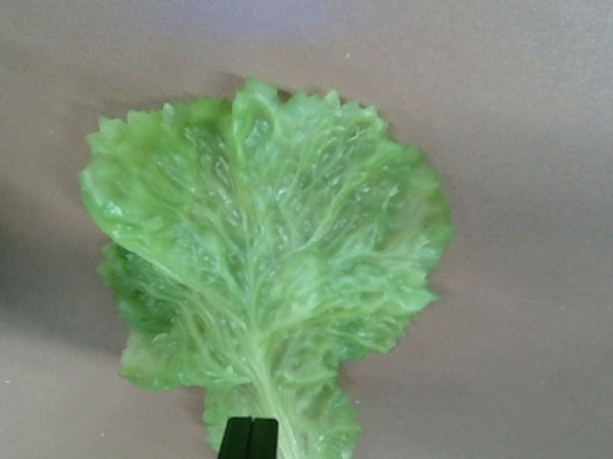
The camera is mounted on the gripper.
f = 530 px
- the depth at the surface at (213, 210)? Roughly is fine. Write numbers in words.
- sixteen centimetres
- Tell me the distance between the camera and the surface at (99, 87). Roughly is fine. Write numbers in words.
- sixteen centimetres
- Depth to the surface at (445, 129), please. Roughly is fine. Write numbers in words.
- seventeen centimetres
